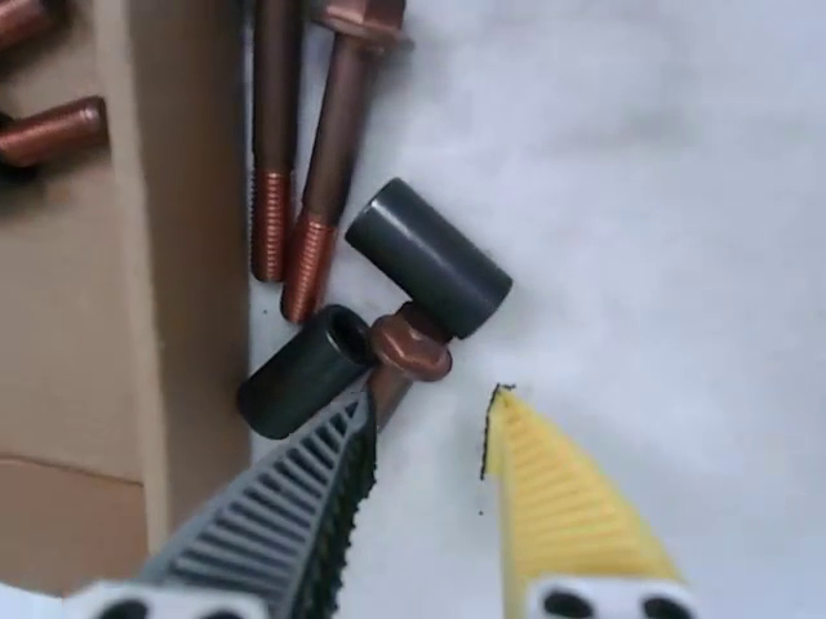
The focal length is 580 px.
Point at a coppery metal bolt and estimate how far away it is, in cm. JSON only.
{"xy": [408, 344], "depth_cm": 14.6}
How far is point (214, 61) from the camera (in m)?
0.131
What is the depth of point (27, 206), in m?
0.162
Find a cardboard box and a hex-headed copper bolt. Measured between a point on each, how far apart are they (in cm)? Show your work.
Cardboard box: pixel (150, 364), depth: about 12.2 cm
Hex-headed copper bolt: pixel (276, 58), depth: about 13.2 cm
Offset in the image plane: about 7.2 cm
Depth offset = 13.2 - 12.2 = 1.0 cm
Straight-line distance = sqrt(offset in the image plane^2 + depth offset^2) = sqrt(7.2^2 + 1.0^2) = 7.3 cm
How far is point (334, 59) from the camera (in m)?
0.129
